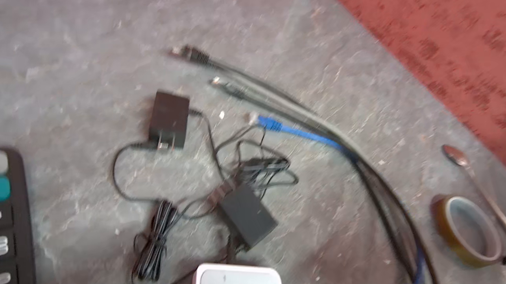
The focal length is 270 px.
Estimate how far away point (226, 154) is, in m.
0.297
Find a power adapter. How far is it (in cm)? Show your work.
Position in the image: (168, 122)
Edge pixels: (151, 118), (187, 125)
Size in pixels = √((187 − 151)² + (125 − 118)²) = 37 px
Real size ≈ 3.4 cm
Distance = focal length × real size / size in pixels = 270 × 3.4 / 37 = 24.8 cm
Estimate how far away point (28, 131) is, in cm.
23.8
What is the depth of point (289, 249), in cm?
26.5
